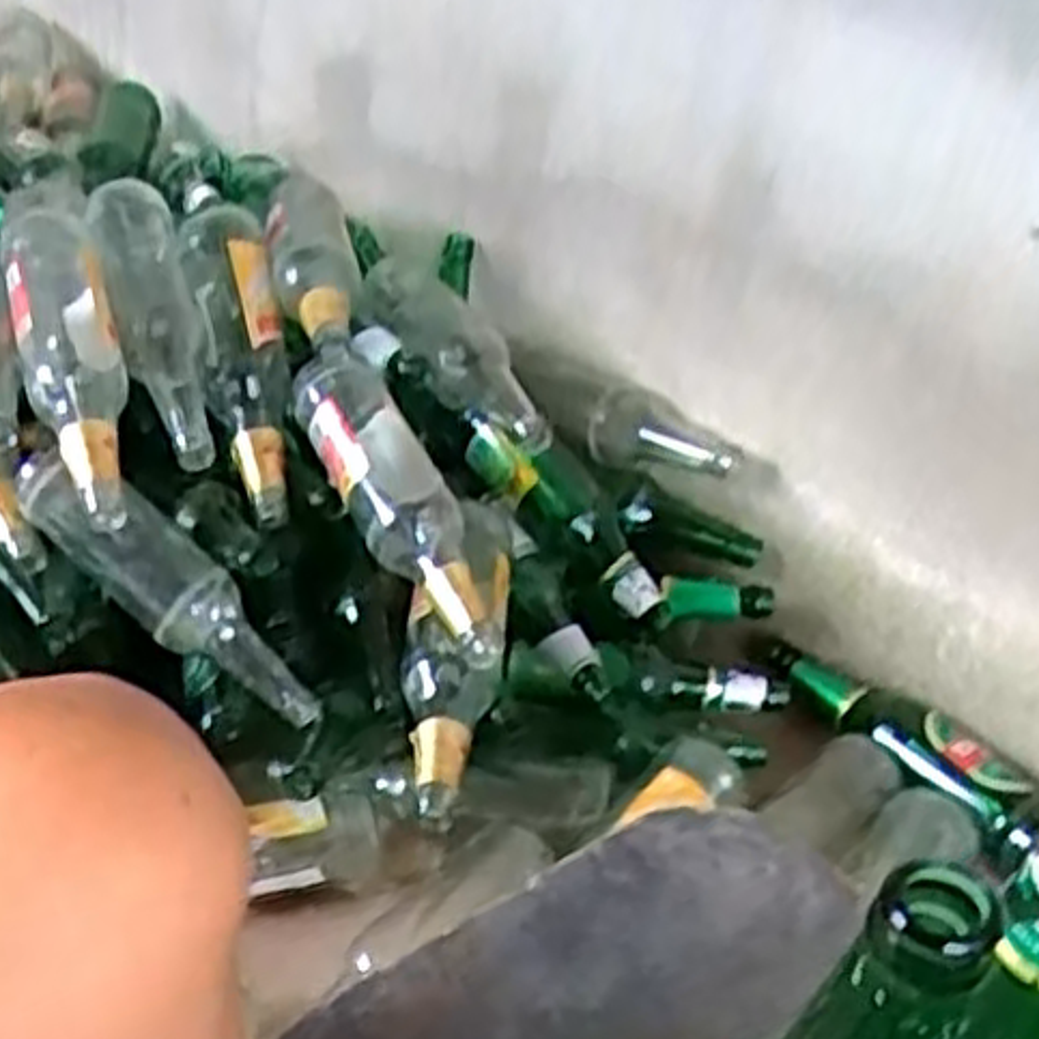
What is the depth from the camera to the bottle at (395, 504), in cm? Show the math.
Opposite edges: (309, 359), (495, 656)
True span across the line of sight ≈ 25.0 cm
Apparent span = √((495 − 309)² + (656 − 359)²) = 350 px
Focal length ≈ 1350 px
Distance = focal length × true span / apparent span = 1350 × 25.0 / 350 = 96.4 cm
